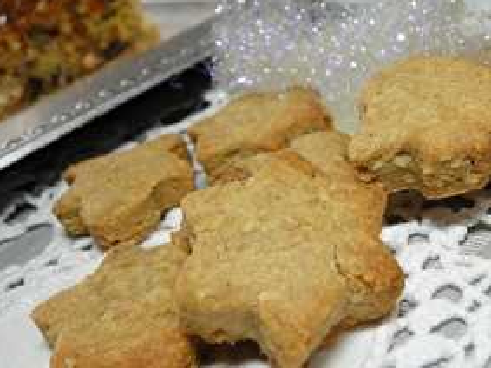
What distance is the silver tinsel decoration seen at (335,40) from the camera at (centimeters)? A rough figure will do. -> It's about 49cm away.
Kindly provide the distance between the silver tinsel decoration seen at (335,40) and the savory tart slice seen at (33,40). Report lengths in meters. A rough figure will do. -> My estimate is 0.11m.
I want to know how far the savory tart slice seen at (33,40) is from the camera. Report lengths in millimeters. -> Approximately 543mm.
